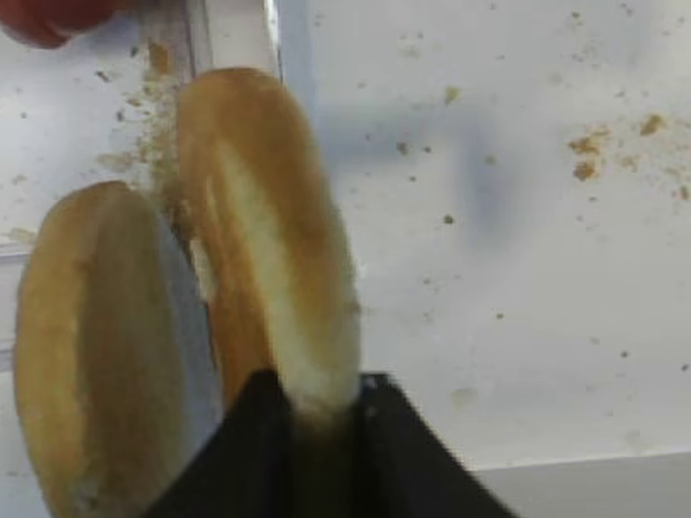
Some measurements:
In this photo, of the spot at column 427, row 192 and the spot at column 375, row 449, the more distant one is the spot at column 427, row 192.
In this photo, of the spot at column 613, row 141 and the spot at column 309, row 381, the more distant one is the spot at column 613, row 141.
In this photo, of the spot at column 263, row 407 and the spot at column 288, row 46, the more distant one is the spot at column 288, row 46.
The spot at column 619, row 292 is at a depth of 24.4cm.
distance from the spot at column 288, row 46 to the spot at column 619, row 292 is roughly 11.8cm
